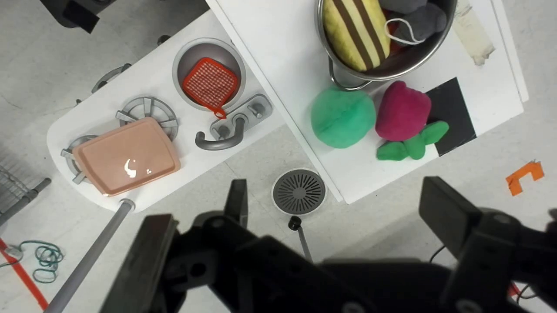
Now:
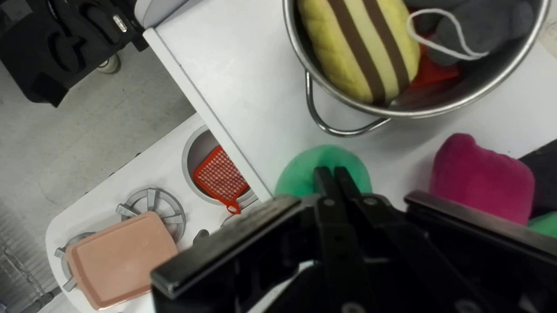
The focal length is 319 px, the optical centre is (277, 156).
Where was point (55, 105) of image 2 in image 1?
[89, 31]
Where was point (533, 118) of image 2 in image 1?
[441, 70]
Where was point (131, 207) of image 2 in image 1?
[128, 113]
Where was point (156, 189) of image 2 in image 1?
[151, 98]
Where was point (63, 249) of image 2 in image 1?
[69, 150]
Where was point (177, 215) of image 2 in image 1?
[171, 120]
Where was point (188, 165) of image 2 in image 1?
[178, 76]
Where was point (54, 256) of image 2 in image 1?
[60, 156]
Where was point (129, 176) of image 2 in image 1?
[123, 85]
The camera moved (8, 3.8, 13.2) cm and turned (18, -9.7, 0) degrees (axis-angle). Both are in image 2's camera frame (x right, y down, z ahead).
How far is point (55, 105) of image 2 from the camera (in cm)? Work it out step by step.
Same point in image 1: (89, 31)
Lens distortion: small
Without the rotation = (89, 31) rotated by (-18, 9.7, 0) degrees = (165, 142)
Parallax in x = 165 − 55 = 110 px
Pixels from centre = 165 − 277 = -112 px
Depth = (focal length × move right − pixels from centre × move ahead) / parallax = (319 × 8 − (-112) × 13.2) / 110 = (2552 − (-1478.4)) / 110 = 4030.4 / 110 = 36.6 cm
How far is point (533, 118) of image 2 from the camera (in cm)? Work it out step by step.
Same point in image 1: (441, 70)
Lens distortion: small
Without the rotation = (441, 70) rotated by (-18, 9.7, 0) degrees = (509, 169)
Parallax in y = 169 − 118 = 51 px
Pixels from centre = 169 − 156 = 13 px
Depth = (focal length × move down − pixels from centre × move ahead) / parallax = (319 × 3.8 − 13 × 13.2) / 51 = (1212.2 − 171.6) / 51 = 1040.6 / 51 = 20.4 cm
